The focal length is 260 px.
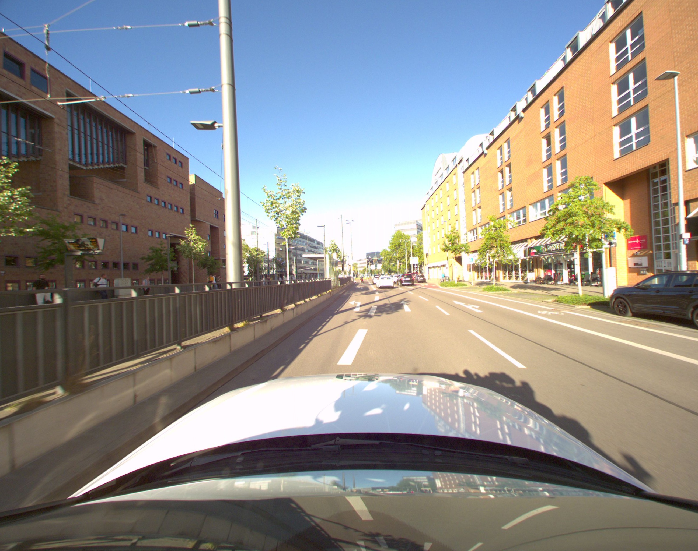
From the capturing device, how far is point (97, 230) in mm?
27115

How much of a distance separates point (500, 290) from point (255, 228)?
3065cm

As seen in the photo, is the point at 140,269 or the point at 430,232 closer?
the point at 140,269

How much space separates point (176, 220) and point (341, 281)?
2821cm

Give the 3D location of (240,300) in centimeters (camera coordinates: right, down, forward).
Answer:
(-247, 56, 566)

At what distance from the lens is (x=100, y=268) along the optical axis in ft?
89.3

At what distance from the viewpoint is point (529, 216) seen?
26.4 metres

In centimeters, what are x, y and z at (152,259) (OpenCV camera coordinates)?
(-2397, -166, 3111)

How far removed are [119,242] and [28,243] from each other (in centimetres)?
808

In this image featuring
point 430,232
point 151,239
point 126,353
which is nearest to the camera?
point 126,353

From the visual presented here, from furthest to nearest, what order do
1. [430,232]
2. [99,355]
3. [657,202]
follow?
[430,232], [657,202], [99,355]

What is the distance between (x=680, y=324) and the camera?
766cm

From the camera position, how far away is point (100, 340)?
8.88ft

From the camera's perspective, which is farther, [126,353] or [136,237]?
[136,237]

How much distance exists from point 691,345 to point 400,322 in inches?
252

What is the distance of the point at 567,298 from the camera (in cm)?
1272

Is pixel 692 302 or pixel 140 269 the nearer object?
pixel 692 302

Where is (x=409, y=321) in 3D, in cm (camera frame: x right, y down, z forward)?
(187, 155, 871)

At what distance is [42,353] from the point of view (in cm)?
228

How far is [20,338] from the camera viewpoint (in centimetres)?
213

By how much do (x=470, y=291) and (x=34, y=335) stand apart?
25.0m

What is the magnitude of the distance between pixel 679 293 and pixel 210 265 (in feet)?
151

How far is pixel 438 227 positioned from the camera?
190 feet
